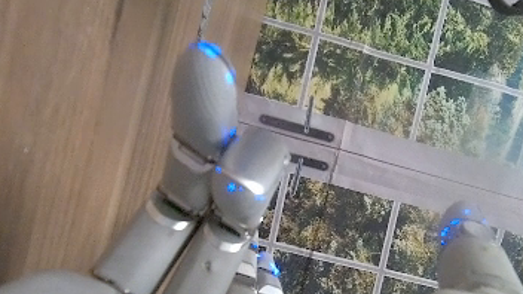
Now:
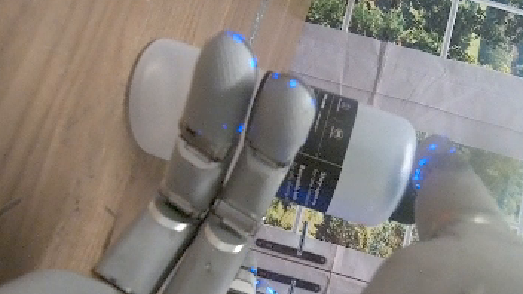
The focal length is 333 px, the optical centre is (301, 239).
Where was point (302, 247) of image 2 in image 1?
[309, 123]
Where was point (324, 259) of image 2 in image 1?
[332, 135]
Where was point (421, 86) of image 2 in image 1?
out of view
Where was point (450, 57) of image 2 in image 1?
out of view
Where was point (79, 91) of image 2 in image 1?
out of view
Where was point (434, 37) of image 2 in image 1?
out of view
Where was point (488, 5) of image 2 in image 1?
out of view
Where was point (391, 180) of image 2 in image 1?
out of view
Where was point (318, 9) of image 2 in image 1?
out of view
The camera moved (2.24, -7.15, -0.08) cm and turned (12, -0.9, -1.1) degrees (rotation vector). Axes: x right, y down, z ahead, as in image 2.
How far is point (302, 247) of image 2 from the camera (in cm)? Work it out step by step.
In image 1: (309, 123)
Lens distortion: small, but non-square pixels can throw off triangulation
Estimated depth ~ 57.9 cm
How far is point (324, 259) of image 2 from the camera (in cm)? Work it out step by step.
In image 1: (332, 135)
Lens distortion: small, but non-square pixels can throw off triangulation
Estimated depth ~ 57.8 cm
